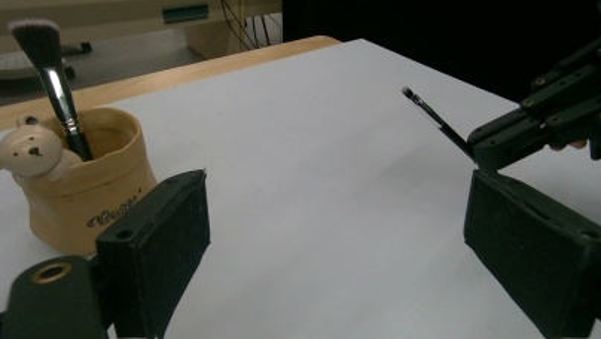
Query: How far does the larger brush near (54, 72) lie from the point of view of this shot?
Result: 21.6cm.
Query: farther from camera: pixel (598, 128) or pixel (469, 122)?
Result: Pixel (469, 122).
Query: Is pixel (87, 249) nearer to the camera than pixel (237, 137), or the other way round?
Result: Pixel (87, 249).
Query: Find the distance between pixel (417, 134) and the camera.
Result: 39.7cm.
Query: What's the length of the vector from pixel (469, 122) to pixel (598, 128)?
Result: 25.7cm.
